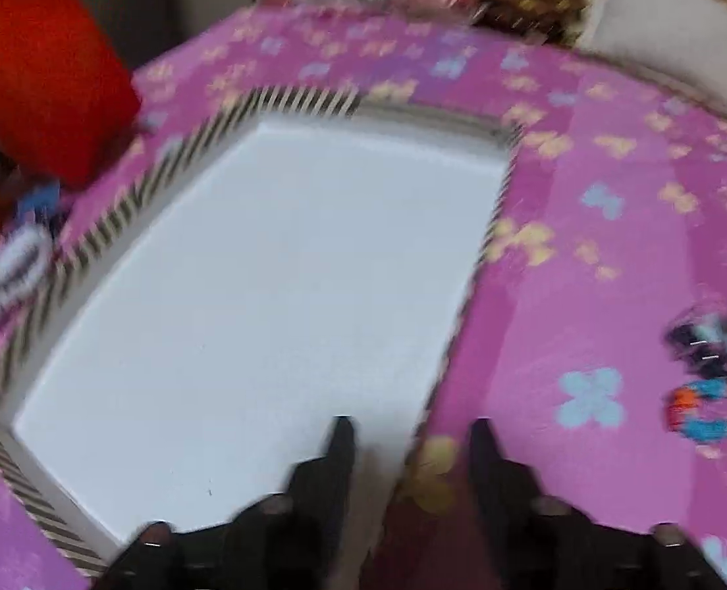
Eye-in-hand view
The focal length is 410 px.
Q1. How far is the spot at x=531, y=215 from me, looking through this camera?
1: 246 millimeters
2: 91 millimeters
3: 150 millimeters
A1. 1

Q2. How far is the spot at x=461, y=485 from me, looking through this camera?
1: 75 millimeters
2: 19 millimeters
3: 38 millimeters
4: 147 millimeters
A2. 4

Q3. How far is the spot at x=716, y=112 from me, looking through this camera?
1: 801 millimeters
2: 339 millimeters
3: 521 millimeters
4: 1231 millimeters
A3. 3

